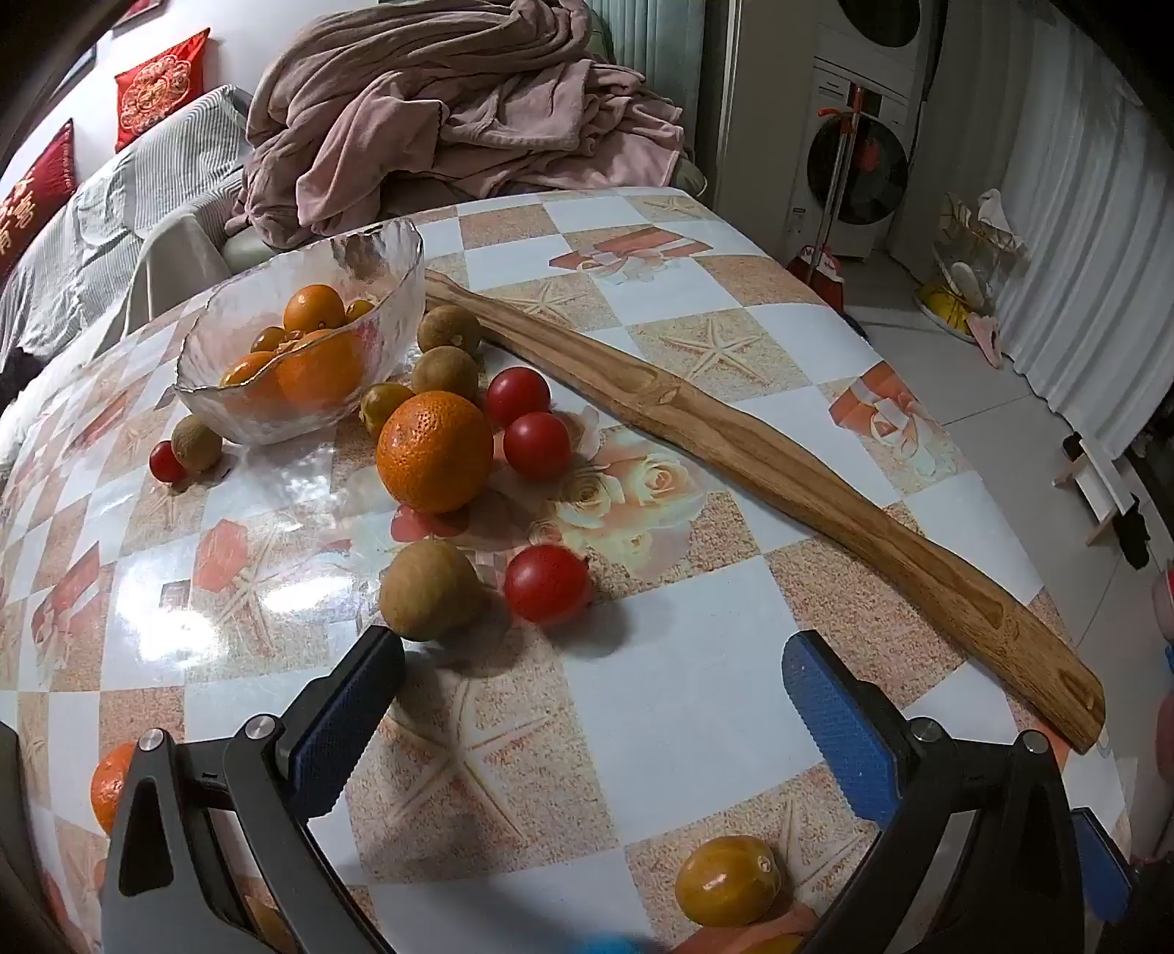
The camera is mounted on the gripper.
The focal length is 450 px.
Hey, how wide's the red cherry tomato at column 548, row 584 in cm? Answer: The red cherry tomato at column 548, row 584: about 2.2 cm.
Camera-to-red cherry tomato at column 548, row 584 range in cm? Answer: Maybe 10.6 cm.
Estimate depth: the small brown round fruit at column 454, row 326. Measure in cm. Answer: 16.8 cm.
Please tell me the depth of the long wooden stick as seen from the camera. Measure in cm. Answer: Depth: 15.4 cm.
